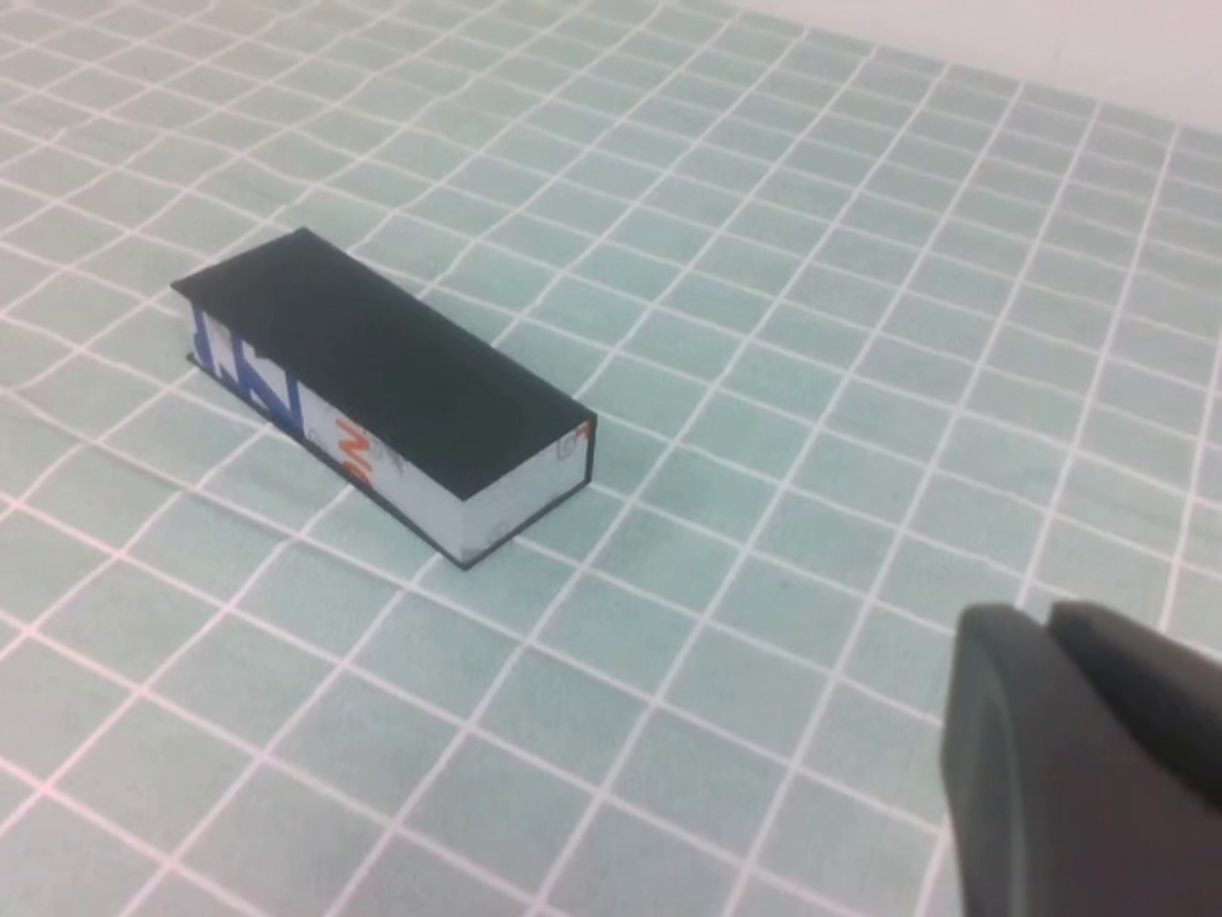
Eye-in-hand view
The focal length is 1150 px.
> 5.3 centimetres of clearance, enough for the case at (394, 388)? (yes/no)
No
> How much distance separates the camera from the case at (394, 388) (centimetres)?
About 43 centimetres
